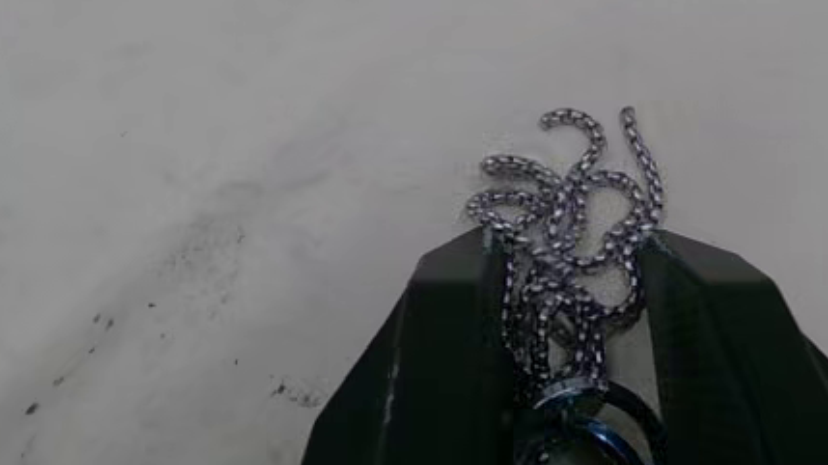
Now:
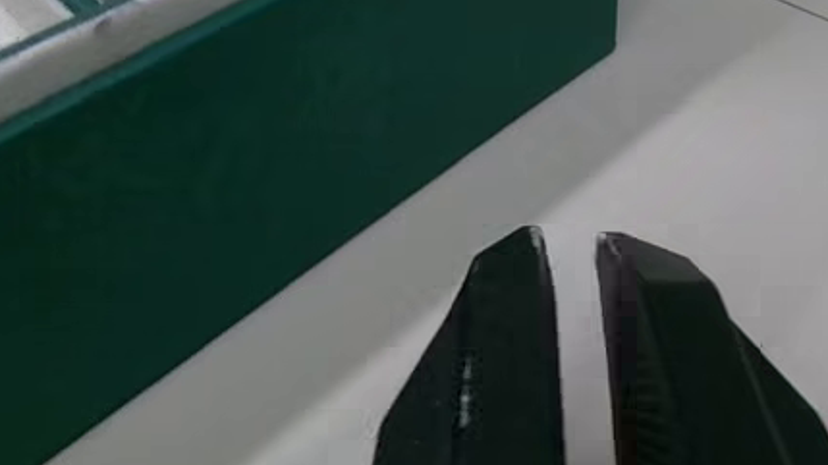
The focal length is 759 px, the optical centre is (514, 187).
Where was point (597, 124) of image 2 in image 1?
out of view
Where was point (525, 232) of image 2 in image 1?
on the gripper
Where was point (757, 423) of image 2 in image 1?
on the gripper
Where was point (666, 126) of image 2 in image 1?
out of view
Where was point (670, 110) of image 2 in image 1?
out of view
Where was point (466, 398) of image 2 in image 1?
on the gripper
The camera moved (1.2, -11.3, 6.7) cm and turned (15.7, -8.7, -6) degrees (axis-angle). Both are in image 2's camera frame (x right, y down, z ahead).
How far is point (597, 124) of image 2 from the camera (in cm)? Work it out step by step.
Match in image 1: out of view, so can't triangulate
Depth ≈ 17.2 cm
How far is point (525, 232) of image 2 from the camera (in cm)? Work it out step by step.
Match in image 1: it moves with the camera, so can't triangulate
Depth ≈ 9.2 cm
